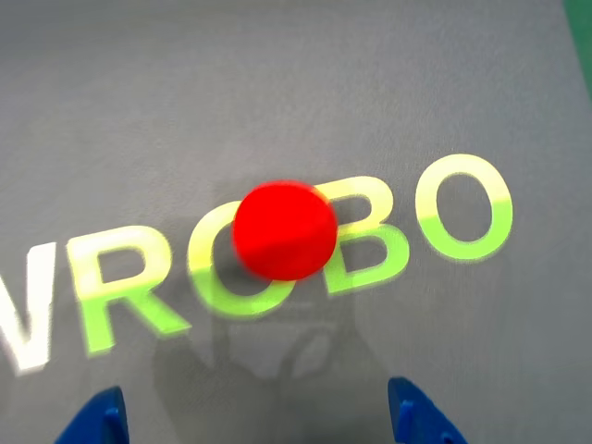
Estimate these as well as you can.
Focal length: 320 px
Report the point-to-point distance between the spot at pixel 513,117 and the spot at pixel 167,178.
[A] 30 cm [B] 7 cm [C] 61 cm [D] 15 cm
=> [D] 15 cm
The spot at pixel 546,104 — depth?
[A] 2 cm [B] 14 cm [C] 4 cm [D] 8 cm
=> [B] 14 cm
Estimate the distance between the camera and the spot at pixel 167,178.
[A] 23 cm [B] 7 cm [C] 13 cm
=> [C] 13 cm
